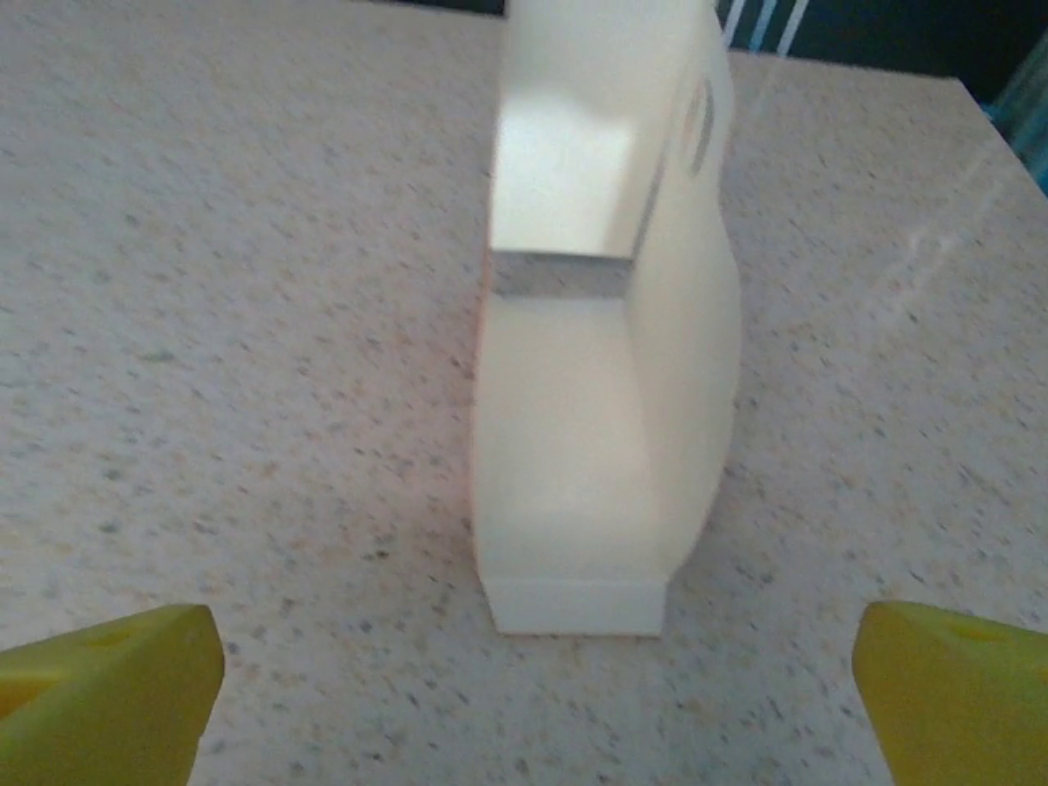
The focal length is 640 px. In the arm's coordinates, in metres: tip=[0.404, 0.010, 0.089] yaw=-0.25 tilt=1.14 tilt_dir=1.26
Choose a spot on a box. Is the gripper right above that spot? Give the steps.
Box: at (598, 377)
Where the gripper would land: (493, 745)
Error right in the image: about 0.034 m
Error up in the image: about 0.115 m
Image right, in the arm's axes = (cos(yaw), sin(yaw)) = (cos(-0.25), sin(-0.25)) = (0.969, -0.247)
Image up, in the arm's axes = (-sin(yaw), cos(yaw)) = (0.247, 0.969)
Move = error right * image right + error up * image up = 0.034 * (0.969, -0.247) + 0.115 * (0.247, 0.969) = (0.061, 0.103) m
Goal = tip + move = (0.404, 0.010) + (0.061, 0.103) = (0.465, 0.113) m
Length of the move = sqrt(0.061^2 + 0.103^2) = 0.120 m
Lined up (within 0.02 m)? 0.120 >= 0.02, so no
